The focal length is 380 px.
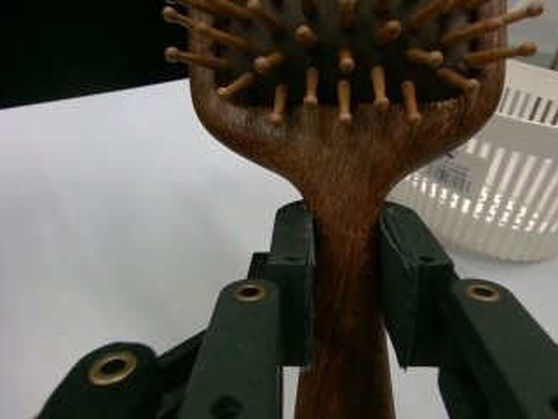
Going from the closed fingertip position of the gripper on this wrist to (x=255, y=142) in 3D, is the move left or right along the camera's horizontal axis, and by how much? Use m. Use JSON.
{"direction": "left", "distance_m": 0.023}

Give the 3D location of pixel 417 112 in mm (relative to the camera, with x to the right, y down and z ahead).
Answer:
(30, -21, 79)

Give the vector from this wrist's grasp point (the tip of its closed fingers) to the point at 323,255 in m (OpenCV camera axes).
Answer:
(-0.008, 0.002, -0.025)

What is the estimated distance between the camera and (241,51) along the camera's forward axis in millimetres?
87

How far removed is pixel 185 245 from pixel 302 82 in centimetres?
19.8

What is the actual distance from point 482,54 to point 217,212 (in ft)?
0.78

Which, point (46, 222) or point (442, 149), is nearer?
point (442, 149)

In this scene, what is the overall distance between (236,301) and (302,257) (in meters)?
0.01

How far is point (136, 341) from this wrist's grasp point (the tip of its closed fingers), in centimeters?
14.5

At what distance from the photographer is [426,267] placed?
6.7cm

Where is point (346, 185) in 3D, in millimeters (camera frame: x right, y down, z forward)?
(15, -5, 85)

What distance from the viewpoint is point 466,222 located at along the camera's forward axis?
0.24 meters

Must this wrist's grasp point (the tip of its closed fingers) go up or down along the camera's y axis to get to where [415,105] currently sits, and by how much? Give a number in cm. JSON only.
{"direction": "up", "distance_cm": 3.1}

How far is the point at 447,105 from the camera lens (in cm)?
8.5

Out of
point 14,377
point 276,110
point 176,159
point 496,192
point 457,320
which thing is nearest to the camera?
point 457,320

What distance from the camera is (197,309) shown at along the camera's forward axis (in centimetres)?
22.1

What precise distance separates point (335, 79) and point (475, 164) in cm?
16.8

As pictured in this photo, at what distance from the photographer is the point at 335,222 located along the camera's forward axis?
8.6 cm

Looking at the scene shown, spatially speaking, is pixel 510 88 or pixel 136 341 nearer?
pixel 136 341

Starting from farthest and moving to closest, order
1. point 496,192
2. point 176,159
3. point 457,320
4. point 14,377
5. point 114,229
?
point 176,159, point 114,229, point 496,192, point 14,377, point 457,320

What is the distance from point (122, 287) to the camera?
235 mm

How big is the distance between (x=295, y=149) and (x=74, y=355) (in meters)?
0.18

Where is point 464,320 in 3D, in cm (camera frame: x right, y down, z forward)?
(3.0, 1.8, 5.9)

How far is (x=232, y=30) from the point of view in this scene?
89mm

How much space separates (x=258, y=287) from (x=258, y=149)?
0.116 feet

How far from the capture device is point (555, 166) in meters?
0.20

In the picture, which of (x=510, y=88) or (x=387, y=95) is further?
(x=510, y=88)
